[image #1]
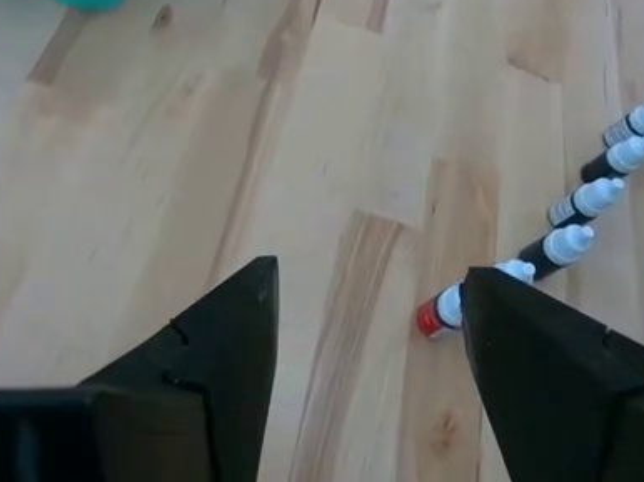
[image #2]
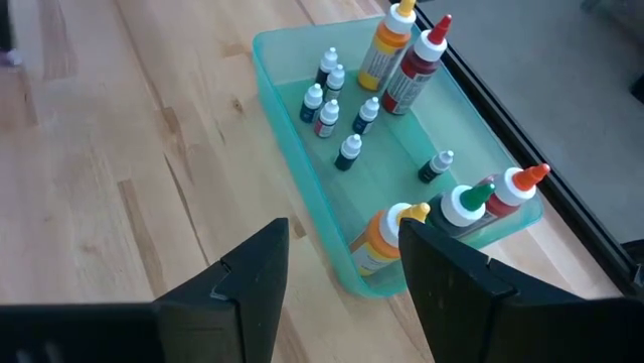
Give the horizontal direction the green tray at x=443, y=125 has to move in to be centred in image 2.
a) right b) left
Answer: b
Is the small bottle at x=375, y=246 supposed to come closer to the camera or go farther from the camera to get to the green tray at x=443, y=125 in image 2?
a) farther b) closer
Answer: a
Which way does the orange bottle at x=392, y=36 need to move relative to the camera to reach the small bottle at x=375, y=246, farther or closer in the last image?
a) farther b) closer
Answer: b
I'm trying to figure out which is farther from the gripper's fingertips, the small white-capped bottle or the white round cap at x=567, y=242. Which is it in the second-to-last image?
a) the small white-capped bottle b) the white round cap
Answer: a
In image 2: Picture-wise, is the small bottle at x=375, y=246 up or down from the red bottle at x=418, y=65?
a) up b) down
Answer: b
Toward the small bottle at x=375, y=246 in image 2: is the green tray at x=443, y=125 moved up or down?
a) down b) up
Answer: a
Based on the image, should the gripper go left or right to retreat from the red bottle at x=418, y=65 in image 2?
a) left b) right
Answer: a
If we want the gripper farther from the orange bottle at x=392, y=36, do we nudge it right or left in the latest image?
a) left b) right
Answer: a
